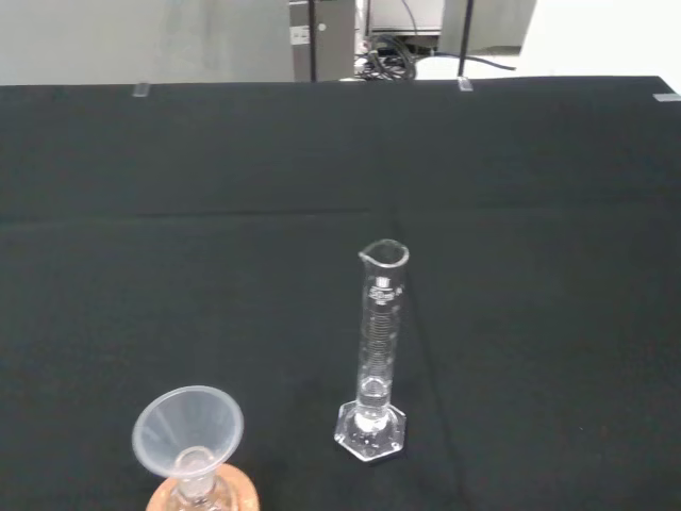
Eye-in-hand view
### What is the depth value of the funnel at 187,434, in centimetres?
41.5 cm

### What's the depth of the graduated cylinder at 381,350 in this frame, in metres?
0.469 m

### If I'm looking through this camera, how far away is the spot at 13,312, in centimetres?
64.0 cm

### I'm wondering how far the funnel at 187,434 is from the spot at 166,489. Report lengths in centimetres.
8.3 cm

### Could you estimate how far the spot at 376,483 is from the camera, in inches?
20.1 in

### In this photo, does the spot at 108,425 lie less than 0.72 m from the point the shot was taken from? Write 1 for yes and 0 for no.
1

